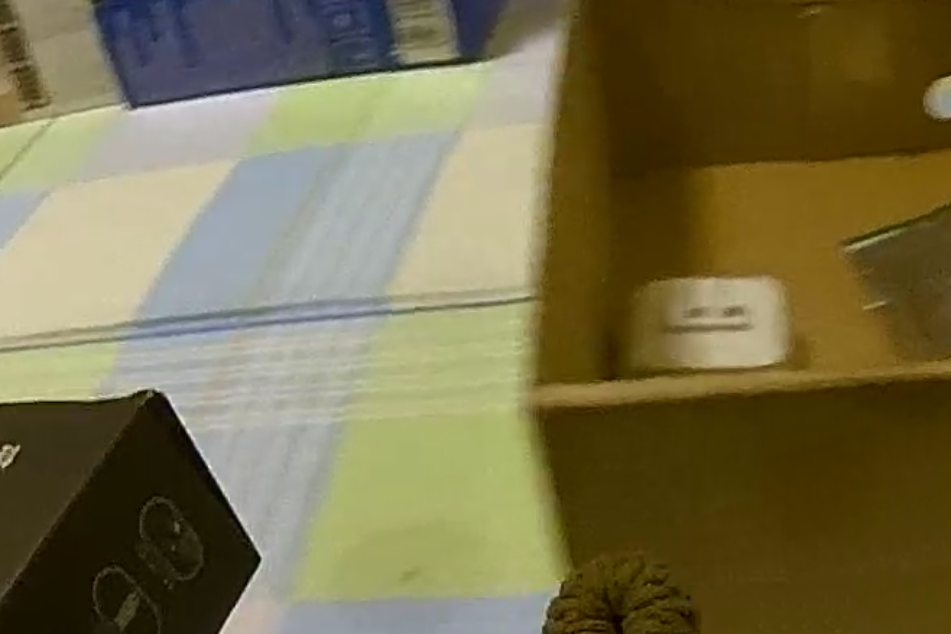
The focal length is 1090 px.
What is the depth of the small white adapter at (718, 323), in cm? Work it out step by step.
Real size ≈ 5.9 cm
Edges: (629, 328), (790, 320)
Size in pixels = √((790 - 629)² + (328 - 320)²) = 161 px
Depth = focal length × real size / size in pixels = 1090 × 5.9 / 161 = 39.9 cm
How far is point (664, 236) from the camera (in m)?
0.491
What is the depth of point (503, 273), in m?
0.492
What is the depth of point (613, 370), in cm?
39.5
